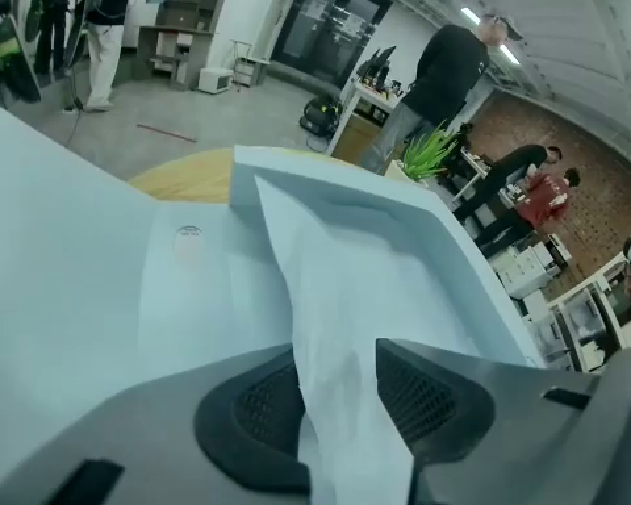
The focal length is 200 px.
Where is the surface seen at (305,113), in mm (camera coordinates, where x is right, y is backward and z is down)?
(-148, -2059, -1633)

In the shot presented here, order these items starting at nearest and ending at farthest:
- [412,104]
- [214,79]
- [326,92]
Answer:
[412,104] → [214,79] → [326,92]

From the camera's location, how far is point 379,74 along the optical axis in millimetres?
1543

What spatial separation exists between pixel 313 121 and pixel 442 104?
1532mm

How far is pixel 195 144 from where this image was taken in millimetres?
1328

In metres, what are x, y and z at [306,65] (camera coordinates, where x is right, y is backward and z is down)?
(-0.311, -3.517, -4.273)

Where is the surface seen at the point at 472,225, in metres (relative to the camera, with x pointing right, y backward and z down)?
(2.619, -2.712, -0.447)

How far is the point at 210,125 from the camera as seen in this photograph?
1.54m

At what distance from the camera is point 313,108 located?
1.97m

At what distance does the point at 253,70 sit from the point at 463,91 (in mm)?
2903

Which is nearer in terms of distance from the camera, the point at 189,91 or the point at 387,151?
the point at 387,151

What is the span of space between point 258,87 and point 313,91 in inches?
62.50

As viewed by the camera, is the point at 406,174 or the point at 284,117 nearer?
the point at 406,174

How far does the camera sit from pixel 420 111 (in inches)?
39.01

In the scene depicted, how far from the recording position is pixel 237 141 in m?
1.54

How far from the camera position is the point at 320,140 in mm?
2151

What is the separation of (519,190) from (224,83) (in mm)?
4716

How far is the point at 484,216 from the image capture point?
2864 millimetres

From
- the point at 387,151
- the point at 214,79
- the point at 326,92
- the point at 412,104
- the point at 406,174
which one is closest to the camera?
the point at 406,174

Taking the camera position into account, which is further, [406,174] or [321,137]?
[321,137]

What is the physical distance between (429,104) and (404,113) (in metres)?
0.17

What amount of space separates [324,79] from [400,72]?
175.5cm

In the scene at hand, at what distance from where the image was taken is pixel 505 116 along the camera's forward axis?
258.7cm
